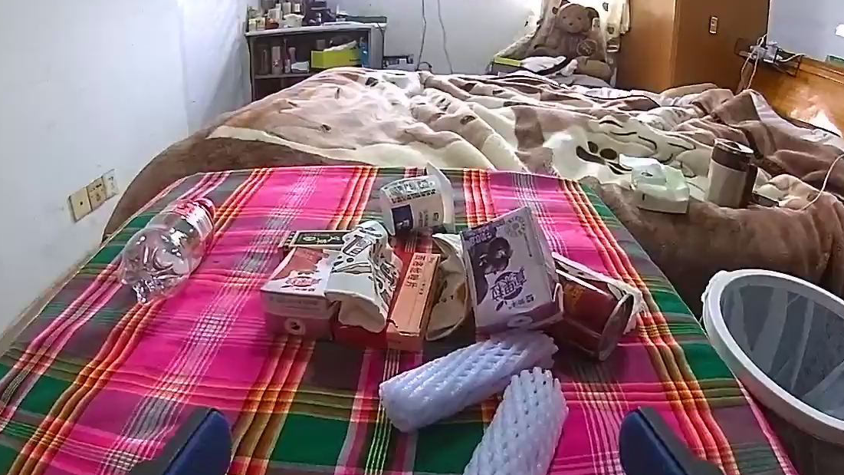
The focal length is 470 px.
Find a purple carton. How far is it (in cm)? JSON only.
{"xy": [506, 270], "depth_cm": 29.1}
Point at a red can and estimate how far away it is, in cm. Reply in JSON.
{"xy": [598, 312], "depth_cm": 28.9}
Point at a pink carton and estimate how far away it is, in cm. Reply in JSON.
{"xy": [299, 293], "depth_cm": 30.3}
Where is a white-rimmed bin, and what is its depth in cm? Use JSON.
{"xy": [801, 351], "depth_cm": 40.6}
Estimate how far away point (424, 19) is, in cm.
254.9
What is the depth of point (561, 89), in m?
1.699
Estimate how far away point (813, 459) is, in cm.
24.3
